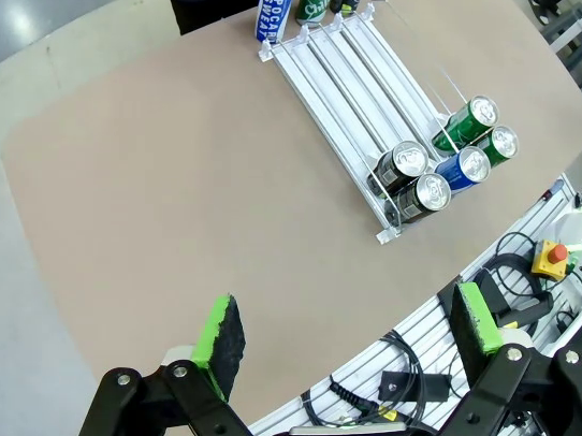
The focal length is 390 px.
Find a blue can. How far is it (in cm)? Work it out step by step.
Pixel: (465, 170)
Opposite edges: (455, 154), (474, 183)
Span in the image = √((474 - 455)² + (183 - 154)²) = 35 px
Real span ≈ 4.7 cm
Distance from the camera = focal length × real span / span in the image = 390 × 4.7 / 35 = 52.4 cm
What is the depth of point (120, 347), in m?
0.474
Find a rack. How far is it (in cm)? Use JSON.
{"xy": [363, 98], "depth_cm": 65.0}
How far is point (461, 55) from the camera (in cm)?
74.2
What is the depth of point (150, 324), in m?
0.493
